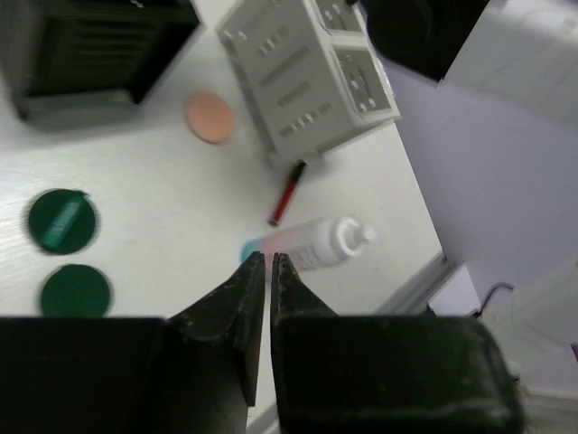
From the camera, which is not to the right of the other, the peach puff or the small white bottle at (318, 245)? The peach puff
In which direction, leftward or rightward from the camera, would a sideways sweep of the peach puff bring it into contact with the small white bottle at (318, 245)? Rightward
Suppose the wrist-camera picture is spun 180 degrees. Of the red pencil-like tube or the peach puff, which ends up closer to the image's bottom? The peach puff
